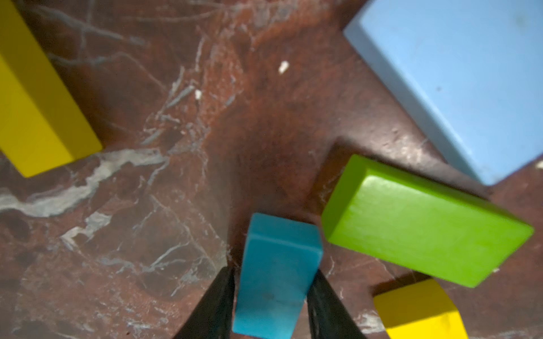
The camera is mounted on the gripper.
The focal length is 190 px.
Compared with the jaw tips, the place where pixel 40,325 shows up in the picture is lower.
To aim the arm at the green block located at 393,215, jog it 1.6 in to the right and 1.9 in up.
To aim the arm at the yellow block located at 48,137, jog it 2.9 in to the left and 2.7 in up.
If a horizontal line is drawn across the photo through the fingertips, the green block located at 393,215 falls above it.
